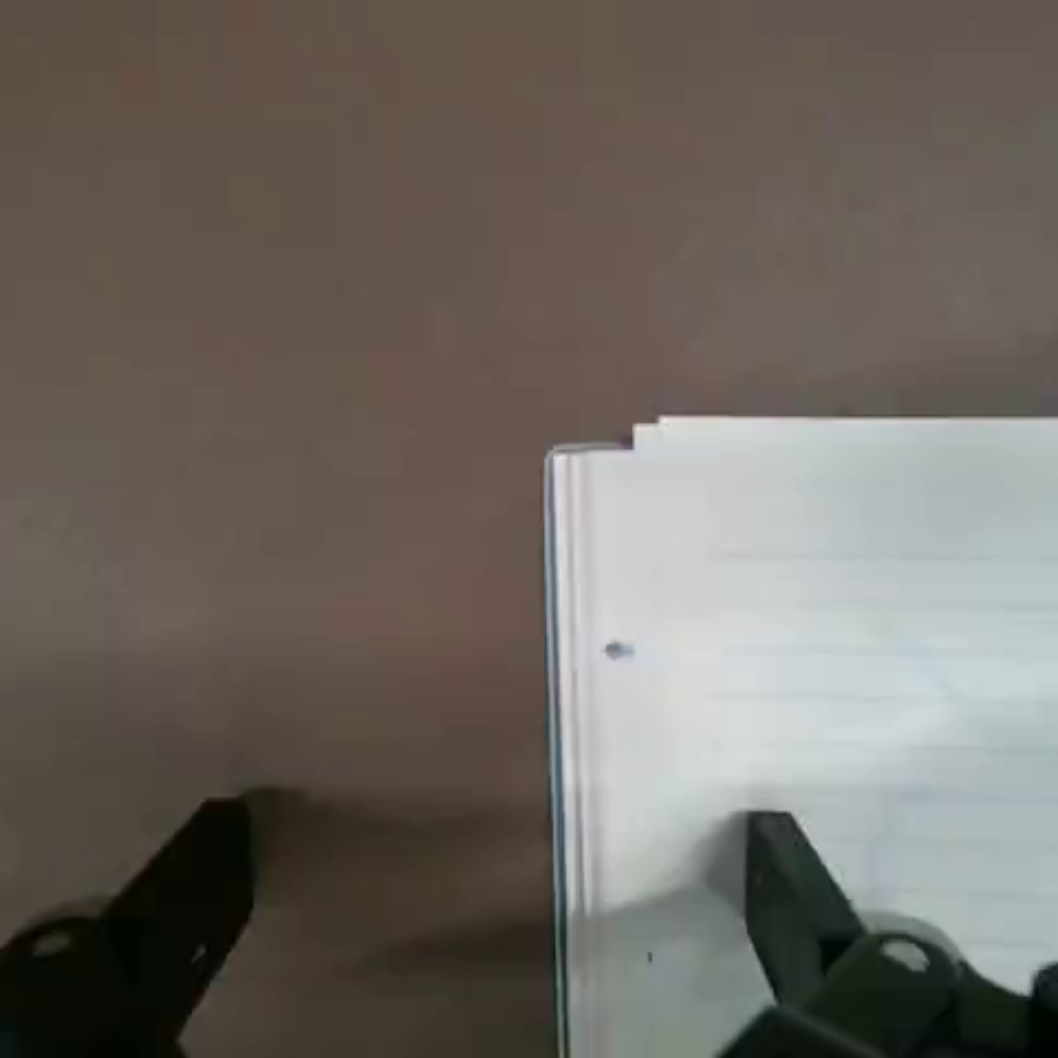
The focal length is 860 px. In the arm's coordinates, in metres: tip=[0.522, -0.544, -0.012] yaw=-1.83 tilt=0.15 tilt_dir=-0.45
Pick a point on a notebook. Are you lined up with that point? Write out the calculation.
Notebook: pixel (953, 640)
Where the gripper would land: (503, 818)
Error right in the image ≈ 0.076 m
Error up in the image ≈ 0.035 m
Image right, in the arm's axes = (cos(yaw), sin(yaw)) = (cos(-1.83), sin(-1.83)) = (-0.256, -0.967)
Image up, in the arm's axes = (-sin(yaw), cos(yaw)) = (0.967, -0.256)
Move = error right × image right + error up × image up = 0.076 × (-0.256, -0.967) + 0.035 × (0.967, -0.256) = (0.014, -0.082) m
Target = tip + move = (0.522, -0.544) + (0.014, -0.082) = (0.536, -0.626) m
Length of the move = √(0.014² + (-0.082)²) = 0.083 m
Lined up (within 0.02 m)? 0.083 ≥ 0.02, so no
